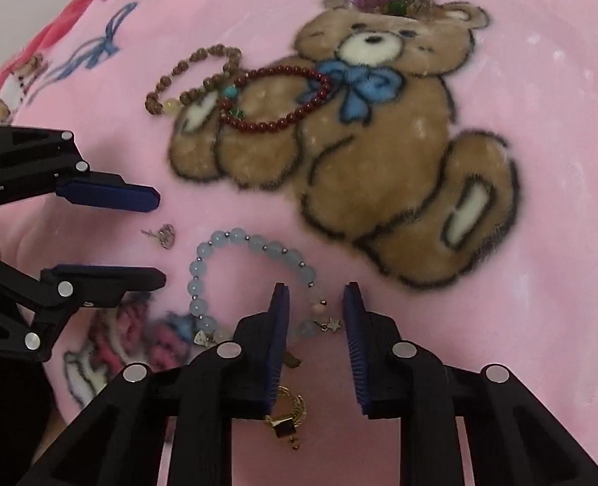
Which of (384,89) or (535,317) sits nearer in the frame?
(535,317)

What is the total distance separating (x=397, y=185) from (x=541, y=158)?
76mm

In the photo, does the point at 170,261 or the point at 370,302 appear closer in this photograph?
the point at 370,302

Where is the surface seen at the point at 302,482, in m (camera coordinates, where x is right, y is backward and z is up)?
(0.000, -0.100, -0.099)

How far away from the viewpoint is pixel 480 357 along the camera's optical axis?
0.324 feet

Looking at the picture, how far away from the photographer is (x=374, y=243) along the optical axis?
4.96 inches

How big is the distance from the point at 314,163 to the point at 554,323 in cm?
13.0

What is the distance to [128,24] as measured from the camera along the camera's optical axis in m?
0.268

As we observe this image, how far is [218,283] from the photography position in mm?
138

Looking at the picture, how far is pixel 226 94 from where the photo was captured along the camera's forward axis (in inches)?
6.72

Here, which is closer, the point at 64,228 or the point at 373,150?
the point at 373,150

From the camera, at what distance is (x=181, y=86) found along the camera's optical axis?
0.191 m

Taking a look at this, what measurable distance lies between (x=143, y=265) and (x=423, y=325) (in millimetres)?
138

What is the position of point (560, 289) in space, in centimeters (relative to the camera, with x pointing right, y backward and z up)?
(10.8, -9.4, -2.2)

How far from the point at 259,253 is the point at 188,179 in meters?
0.063

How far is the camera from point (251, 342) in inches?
3.43

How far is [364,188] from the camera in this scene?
0.133 m
